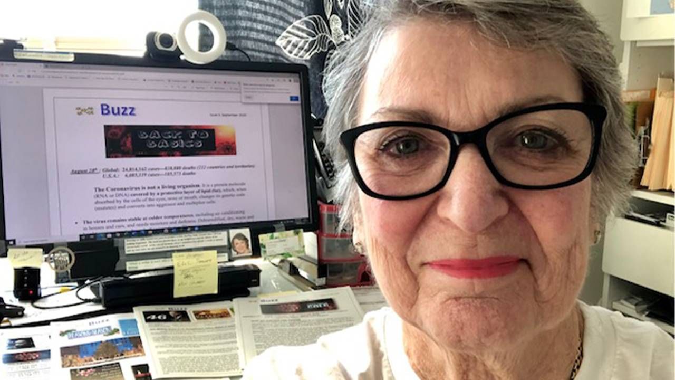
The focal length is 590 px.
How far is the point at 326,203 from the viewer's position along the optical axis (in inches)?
58.4

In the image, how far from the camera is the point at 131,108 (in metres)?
1.25

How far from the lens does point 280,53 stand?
190 cm

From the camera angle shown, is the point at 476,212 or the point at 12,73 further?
the point at 12,73

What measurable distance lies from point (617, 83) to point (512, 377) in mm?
421

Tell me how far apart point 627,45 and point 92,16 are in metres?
1.76

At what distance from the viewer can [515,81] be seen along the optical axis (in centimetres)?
69

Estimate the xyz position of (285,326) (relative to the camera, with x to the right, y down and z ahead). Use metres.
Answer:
(-0.10, 0.28, 1.20)

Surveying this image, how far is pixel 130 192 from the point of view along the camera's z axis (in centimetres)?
125

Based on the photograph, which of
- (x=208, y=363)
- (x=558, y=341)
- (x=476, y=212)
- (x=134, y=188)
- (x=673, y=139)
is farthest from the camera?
(x=673, y=139)

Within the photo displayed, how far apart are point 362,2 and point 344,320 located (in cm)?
65

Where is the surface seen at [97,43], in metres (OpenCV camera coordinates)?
(-0.53, -0.33, 1.32)

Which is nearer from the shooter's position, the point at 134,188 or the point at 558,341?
the point at 558,341

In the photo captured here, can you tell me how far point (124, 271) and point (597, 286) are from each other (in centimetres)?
202

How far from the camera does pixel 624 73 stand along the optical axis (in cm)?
200

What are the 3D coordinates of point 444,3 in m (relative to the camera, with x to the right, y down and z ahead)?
(0.13, -0.23, 0.73)

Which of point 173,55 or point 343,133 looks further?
point 173,55

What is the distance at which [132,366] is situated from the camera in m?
1.01

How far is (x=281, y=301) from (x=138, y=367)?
37cm

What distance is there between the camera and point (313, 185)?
1.42 meters

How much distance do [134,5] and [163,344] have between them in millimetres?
1202

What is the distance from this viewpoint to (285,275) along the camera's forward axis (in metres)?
1.54

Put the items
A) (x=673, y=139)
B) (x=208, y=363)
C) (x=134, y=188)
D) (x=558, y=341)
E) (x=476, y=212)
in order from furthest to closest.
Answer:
(x=673, y=139), (x=134, y=188), (x=208, y=363), (x=558, y=341), (x=476, y=212)
